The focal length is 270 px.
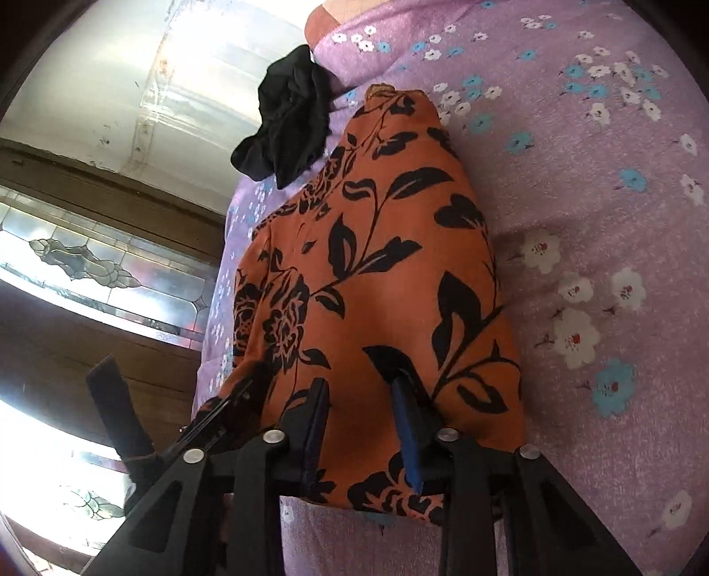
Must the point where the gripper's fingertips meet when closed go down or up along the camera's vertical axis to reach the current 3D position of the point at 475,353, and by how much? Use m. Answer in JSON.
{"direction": "up", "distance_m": 0.020}

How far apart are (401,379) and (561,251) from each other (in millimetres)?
100

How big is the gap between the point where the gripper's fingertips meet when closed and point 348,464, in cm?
3.9

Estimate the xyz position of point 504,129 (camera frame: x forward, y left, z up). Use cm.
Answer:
(14.3, -10.5, 13.2)

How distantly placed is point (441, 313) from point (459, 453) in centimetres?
5.6

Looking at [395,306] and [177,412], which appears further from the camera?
[177,412]

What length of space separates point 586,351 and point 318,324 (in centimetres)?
13.2

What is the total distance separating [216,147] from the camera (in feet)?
2.59

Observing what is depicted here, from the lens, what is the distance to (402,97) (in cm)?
14.4

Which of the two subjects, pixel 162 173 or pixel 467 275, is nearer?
pixel 467 275

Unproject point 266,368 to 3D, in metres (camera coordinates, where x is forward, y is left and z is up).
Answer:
(0.188, 0.067, -0.042)

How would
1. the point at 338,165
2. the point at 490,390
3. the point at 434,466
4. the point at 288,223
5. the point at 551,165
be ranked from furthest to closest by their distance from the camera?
the point at 288,223
the point at 338,165
the point at 551,165
the point at 490,390
the point at 434,466

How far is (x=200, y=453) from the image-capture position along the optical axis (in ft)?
0.22

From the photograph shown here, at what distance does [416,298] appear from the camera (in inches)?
4.41

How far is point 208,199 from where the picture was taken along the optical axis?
0.99 meters

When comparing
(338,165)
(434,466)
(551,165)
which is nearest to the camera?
(434,466)

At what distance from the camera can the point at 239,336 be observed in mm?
224

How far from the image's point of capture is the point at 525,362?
0.10m

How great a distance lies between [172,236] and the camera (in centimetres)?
86.9

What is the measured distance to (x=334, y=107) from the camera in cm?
36.2

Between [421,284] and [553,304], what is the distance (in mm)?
64

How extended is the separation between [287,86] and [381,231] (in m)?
0.59

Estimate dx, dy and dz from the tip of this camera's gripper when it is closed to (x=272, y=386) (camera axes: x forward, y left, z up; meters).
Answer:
(0.042, 0.059, -0.013)

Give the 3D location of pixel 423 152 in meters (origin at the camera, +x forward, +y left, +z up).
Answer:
(0.130, -0.036, 0.089)

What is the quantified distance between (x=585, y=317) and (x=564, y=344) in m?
0.02

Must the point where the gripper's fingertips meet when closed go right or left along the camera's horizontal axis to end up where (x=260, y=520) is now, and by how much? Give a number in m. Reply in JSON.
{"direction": "left", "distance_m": 0.023}

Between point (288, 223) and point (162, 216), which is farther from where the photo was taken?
point (162, 216)
